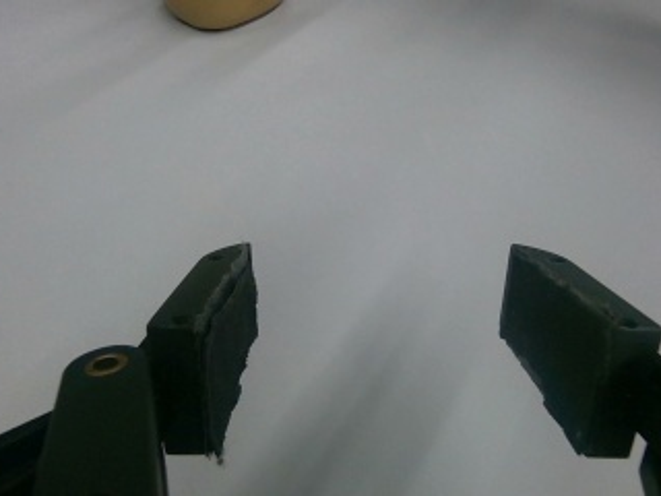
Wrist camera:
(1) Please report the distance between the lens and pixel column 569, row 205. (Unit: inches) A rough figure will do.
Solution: 9
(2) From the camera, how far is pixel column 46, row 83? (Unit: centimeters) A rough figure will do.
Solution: 25
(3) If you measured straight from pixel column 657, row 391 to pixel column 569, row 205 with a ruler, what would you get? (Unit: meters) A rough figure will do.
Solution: 0.18
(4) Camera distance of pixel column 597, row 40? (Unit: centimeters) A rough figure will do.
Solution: 30
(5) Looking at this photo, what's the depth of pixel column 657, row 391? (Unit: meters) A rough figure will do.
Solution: 0.06
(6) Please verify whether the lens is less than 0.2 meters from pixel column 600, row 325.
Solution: Yes.
